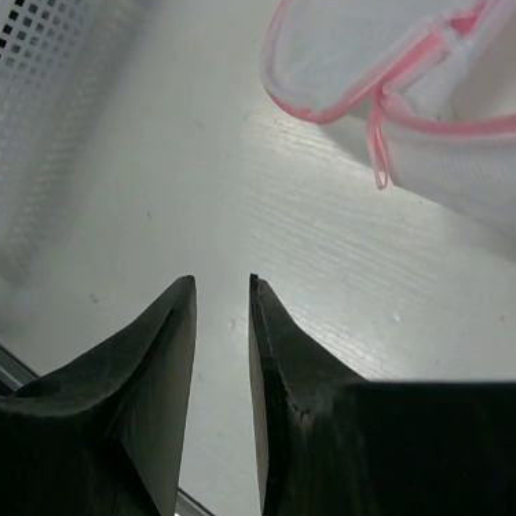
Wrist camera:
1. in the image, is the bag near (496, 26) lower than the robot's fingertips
No.
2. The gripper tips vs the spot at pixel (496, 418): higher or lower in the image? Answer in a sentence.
In the image, the gripper tips appear higher than the spot at pixel (496, 418).
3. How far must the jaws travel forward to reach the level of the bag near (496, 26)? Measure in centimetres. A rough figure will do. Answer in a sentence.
It's 13 centimetres.
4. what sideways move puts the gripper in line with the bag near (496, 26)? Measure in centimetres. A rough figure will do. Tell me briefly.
Should be 11 centimetres right.
